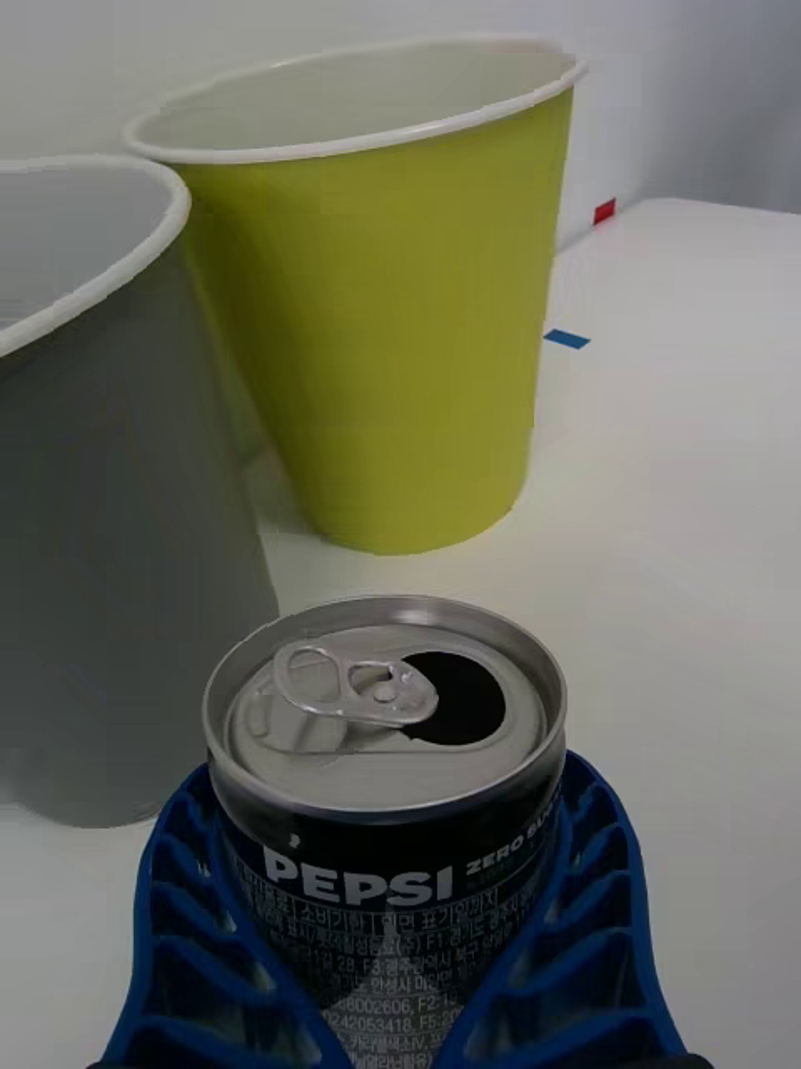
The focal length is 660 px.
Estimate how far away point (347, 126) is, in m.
0.375
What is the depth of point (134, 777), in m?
0.274
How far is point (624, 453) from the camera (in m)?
0.443
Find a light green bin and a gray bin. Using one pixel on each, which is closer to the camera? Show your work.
Light green bin: at (392, 319), depth ≈ 28.4 cm
Gray bin: at (100, 503), depth ≈ 19.0 cm
Depths: 19.0 < 28.4
Closer: gray bin
